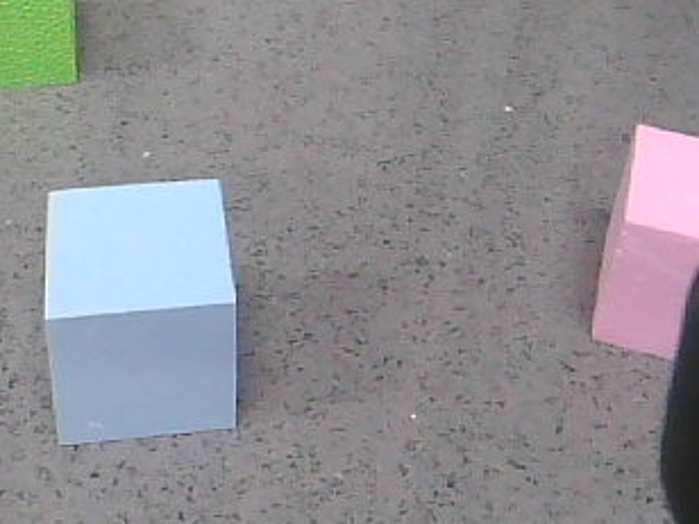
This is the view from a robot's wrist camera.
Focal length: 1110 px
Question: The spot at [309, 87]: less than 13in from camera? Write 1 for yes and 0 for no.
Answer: 0

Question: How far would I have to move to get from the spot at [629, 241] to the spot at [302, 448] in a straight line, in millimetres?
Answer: Best guess: 132mm.

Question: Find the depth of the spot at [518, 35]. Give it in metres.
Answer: Around 0.587m.

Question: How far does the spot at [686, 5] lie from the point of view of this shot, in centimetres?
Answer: Its depth is about 61.8cm.

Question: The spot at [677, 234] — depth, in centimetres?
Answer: The depth is 38.8cm.

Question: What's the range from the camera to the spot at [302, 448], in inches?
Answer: The depth is 15.2in.

